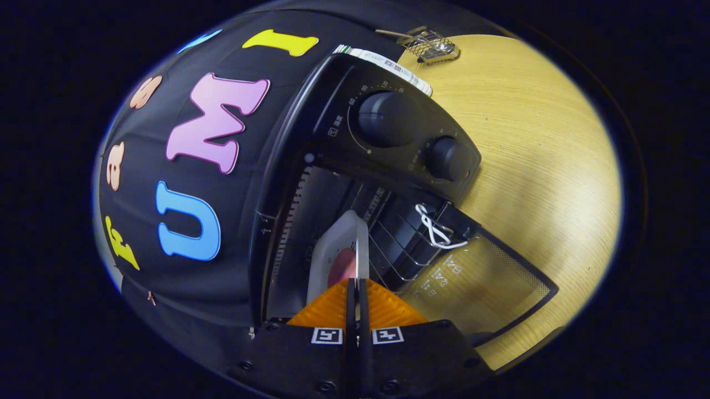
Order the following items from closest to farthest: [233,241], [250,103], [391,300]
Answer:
[391,300], [250,103], [233,241]

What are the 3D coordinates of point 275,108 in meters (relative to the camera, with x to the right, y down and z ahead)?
(-0.263, -0.353, 0.446)

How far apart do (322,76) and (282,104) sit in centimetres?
53.5

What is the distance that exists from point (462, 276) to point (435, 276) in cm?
3.7

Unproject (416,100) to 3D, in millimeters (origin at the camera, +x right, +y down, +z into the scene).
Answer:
(37, -79, 94)

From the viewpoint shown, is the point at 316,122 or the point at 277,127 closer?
the point at 316,122

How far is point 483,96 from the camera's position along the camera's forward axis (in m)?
0.17

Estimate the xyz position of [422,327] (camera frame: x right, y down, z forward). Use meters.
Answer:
(0.030, 0.065, 0.062)

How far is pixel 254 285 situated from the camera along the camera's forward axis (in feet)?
0.39

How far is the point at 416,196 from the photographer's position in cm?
13.7

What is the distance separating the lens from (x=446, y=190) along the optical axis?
0.491 feet

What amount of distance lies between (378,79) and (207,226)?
688 millimetres

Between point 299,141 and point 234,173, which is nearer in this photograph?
point 299,141

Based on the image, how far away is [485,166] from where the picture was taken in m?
0.17

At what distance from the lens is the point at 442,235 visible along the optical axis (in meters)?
0.14

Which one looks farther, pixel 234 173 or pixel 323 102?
pixel 234 173

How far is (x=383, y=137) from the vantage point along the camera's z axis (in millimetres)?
90

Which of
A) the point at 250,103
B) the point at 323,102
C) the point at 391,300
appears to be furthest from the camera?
the point at 250,103

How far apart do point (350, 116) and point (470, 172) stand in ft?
0.44

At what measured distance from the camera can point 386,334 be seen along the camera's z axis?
6.1 cm

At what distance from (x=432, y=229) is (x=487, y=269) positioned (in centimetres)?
8.1

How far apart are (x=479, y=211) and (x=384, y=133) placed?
0.15 metres

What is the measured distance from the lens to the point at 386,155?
0.349 ft
